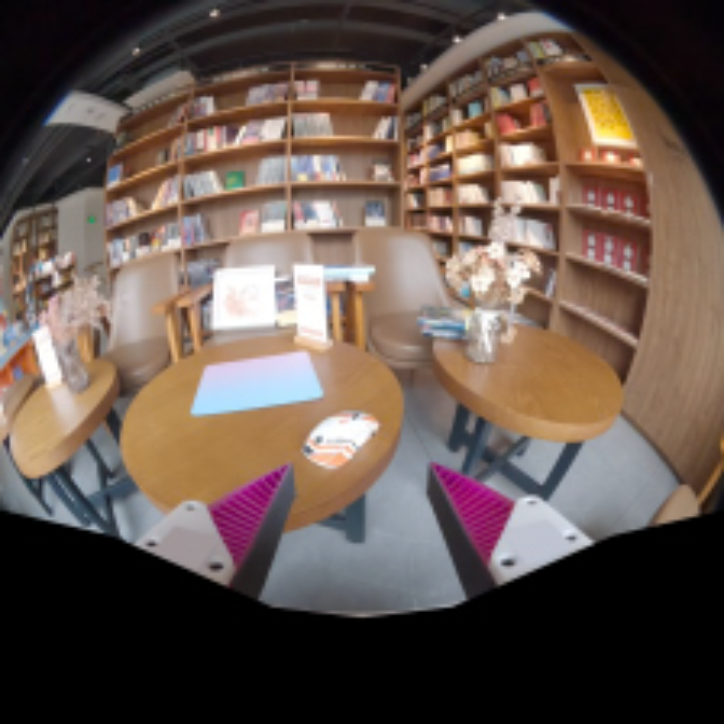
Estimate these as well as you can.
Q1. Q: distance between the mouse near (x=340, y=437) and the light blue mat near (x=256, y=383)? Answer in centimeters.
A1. Best guess: 26.3 cm.

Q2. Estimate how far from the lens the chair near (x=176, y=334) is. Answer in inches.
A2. Close to 36.9 in.

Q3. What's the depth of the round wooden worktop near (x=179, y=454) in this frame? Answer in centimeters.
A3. Somewhere near 35.8 cm.

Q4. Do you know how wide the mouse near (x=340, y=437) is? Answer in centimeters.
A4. Probably around 6.5 cm.

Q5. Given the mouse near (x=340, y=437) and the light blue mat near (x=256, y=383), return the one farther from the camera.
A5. The light blue mat, I'd say.

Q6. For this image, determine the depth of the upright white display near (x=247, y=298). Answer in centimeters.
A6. It's about 115.3 cm away.

